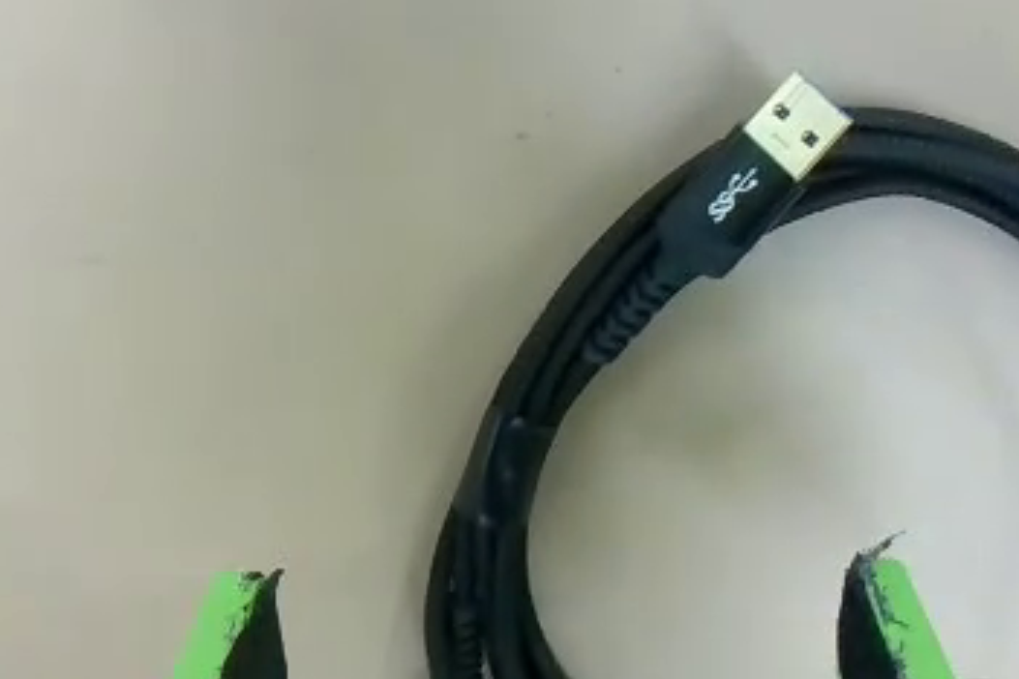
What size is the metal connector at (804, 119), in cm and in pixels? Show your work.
True span ≈ 1.3 cm
Edge pixels: (768, 155), (826, 98)
Apparent span = √((826 − 768)² + (155 − 98)²) = 81 px
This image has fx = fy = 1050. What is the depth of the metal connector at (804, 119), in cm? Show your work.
Distance from the camera = focal length × true span ÷ apparent span = 1050 × 1.3 ÷ 81 = 16.9 cm
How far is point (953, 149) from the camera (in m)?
0.170
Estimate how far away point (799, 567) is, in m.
0.194
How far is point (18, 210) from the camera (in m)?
0.188
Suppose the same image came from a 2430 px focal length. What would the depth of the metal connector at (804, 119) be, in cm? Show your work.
Distance from the camera = focal length × true span ÷ apparent span = 2430 × 1.3 ÷ 81 = 39.0 cm
